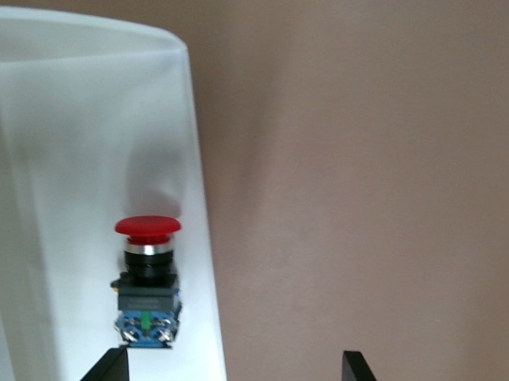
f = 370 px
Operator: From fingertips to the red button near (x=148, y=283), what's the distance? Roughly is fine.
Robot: Approx. 0.08 metres
